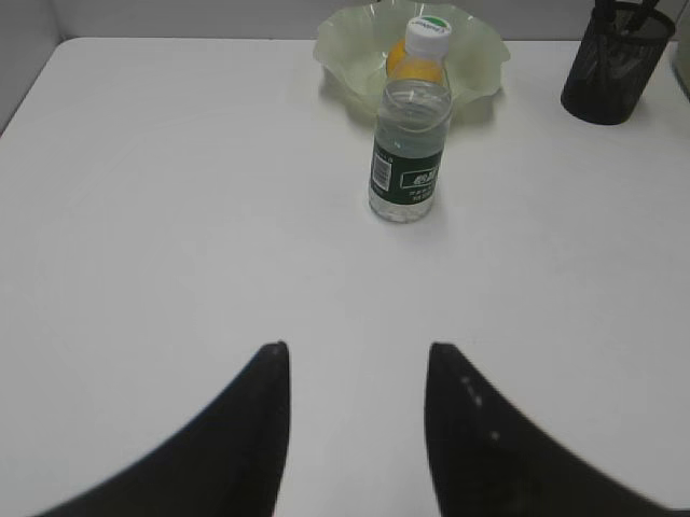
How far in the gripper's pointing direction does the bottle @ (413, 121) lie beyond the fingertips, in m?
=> The gripper's remaining advance to be level with the bottle @ (413, 121) is 0.304 metres.
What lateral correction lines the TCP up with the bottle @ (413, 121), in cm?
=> Centering the tool tip on the bottle @ (413, 121) calls for a sideways translation of 4.6 centimetres to the right.
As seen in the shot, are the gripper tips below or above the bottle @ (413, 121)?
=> The gripper tips appear below the bottle @ (413, 121) in the shot.
